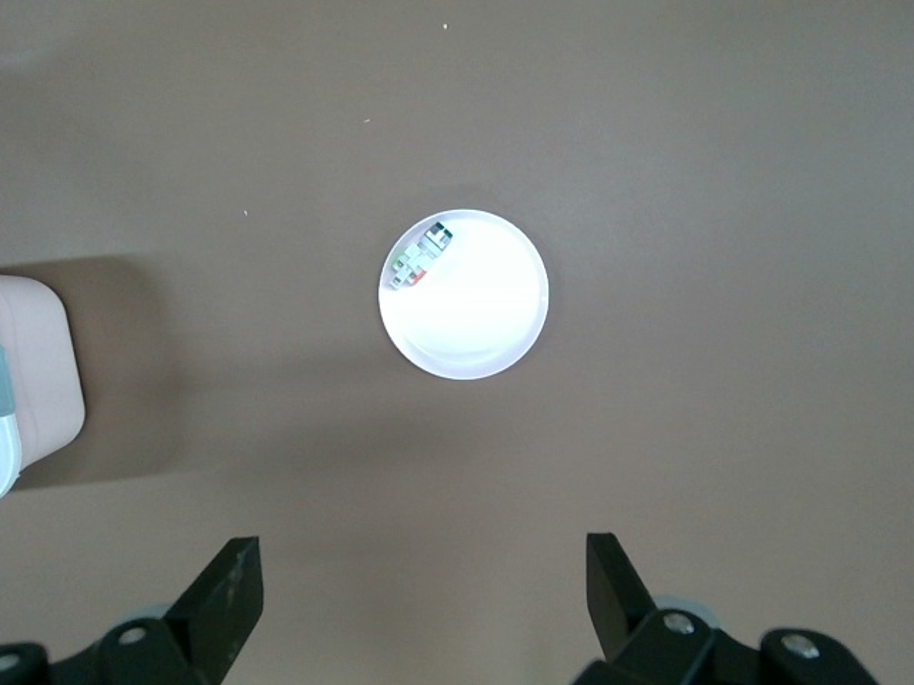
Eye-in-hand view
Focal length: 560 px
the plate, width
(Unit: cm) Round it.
approx. 18 cm
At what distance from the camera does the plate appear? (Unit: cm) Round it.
approx. 62 cm
